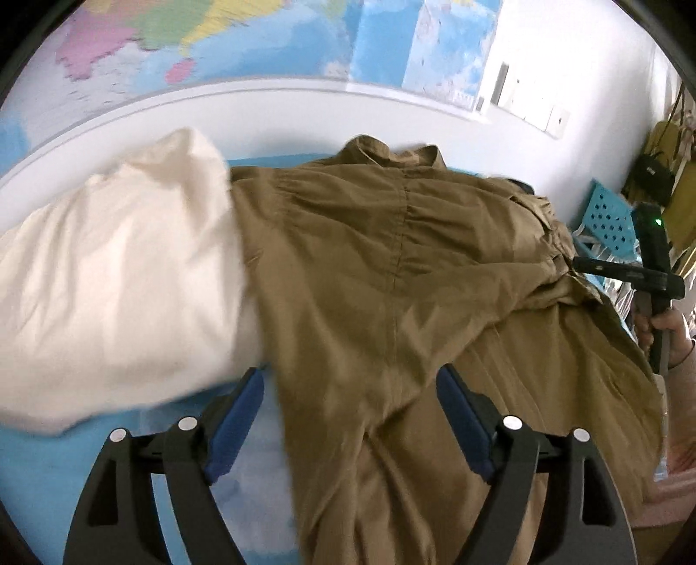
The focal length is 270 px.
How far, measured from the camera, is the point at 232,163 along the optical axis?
0.285 metres

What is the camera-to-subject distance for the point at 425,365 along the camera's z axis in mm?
159

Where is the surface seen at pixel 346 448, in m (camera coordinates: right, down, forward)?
(-0.002, 0.080, 0.124)

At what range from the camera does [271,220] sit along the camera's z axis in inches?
7.72

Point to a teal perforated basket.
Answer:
[609,213]

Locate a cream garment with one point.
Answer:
[113,270]

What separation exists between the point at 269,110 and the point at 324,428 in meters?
0.333

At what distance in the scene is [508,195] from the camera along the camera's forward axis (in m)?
0.254

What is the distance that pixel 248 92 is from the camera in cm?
22.8

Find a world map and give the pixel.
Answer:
(260, 39)

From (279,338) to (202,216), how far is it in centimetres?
10.7

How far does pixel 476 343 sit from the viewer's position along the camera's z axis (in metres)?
0.203

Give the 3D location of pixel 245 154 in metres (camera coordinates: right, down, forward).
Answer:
(-0.134, -0.182, 0.290)

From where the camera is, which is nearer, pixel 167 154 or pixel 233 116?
pixel 167 154

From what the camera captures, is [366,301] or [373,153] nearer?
[366,301]

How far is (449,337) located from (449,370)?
0.084 metres

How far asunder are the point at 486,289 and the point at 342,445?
166 millimetres

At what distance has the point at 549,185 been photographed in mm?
493

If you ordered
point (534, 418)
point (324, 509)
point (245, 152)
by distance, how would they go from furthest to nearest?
point (245, 152) > point (534, 418) > point (324, 509)

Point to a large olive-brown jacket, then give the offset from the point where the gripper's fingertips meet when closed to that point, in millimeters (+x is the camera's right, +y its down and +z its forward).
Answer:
[391,278], offset (32, -48, 70)

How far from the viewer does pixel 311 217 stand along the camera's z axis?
210 mm
